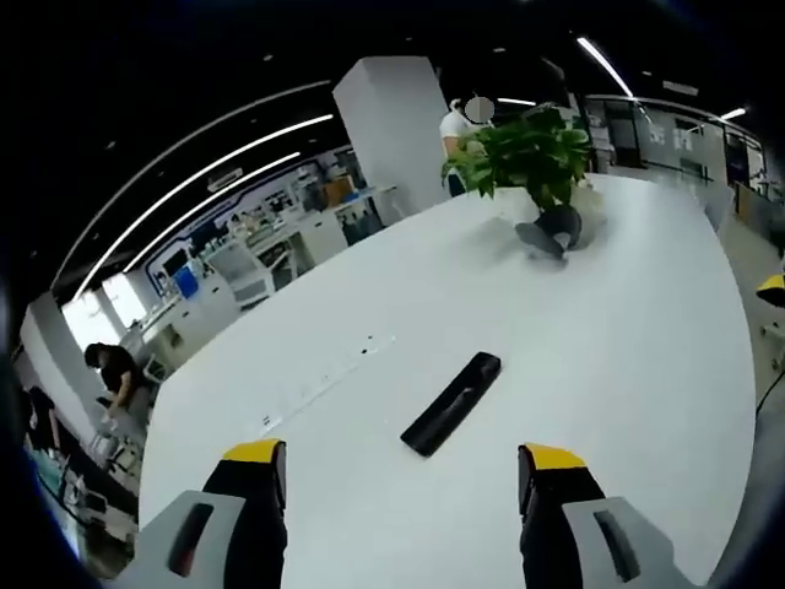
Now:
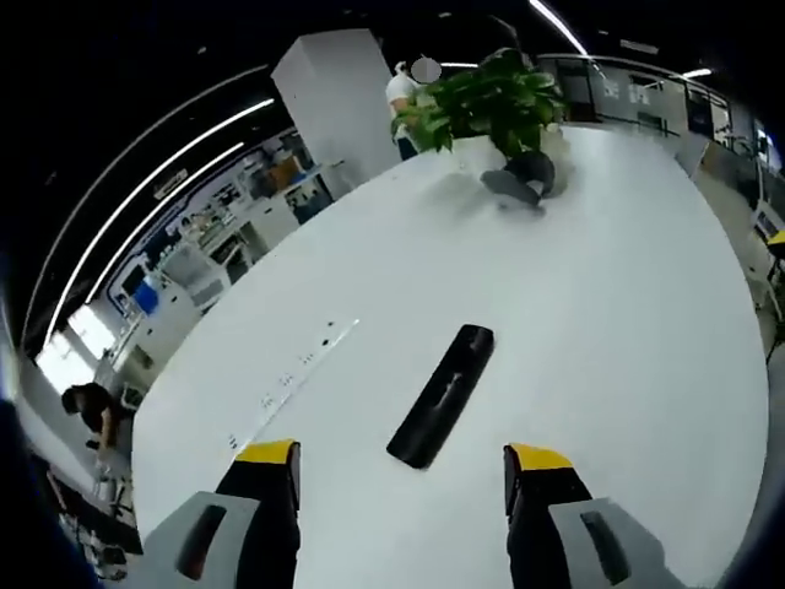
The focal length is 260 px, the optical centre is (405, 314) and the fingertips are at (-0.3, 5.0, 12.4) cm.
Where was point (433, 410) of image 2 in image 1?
[443, 412]
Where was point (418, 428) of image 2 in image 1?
[430, 424]
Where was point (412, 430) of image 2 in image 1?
[425, 425]
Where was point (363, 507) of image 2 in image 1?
[371, 485]
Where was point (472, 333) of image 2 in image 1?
[485, 359]
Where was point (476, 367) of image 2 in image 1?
[481, 386]
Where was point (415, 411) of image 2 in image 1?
[429, 411]
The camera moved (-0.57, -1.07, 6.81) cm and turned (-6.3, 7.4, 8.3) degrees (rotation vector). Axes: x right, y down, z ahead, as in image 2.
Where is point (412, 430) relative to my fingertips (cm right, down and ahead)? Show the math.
Same point in image 1: (425, 425)
Lens distortion: small
Without the rotation = (425, 425) rotated by (6.3, -7.4, -8.3) degrees = (404, 391)
Parallax in y = 391 - 430 = -39 px
Pixels from centre = 391 - 314 = 77 px
Depth = (focal length * move down - pixels from centre * move ahead) / parallax = (260 * (-1.07) - 77 * 6.81) / (-39) = (-278.2 - 524.37) / (-39) = -802.57 / (-39) = 20.6 cm
Right of the camera ≈ 0.7 cm
Down from the camera ≈ 9.8 cm
Offset = (right, down, depth) - fingertips = (0.7, 9.8, 20.6) - (-0.3, 5.0, 12.4) = (1.0, 4.8, 8.2) cm
Is that point where the fingertips would close? no
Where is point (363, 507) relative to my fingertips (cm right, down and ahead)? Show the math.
Same point in image 1: (371, 485)
Lens distortion: too large to triangulate
Depth ≈ 18.5 cm
Right of the camera ≈ -3.7 cm
Down from the camera ≈ 17.4 cm
Offset = (right, down, depth) - fingertips = (-3.7, 17.4, 18.5) - (-0.3, 5.0, 12.4) = (-3.4, 12.4, 6.1) cm
Is that point where the fingertips would close? no
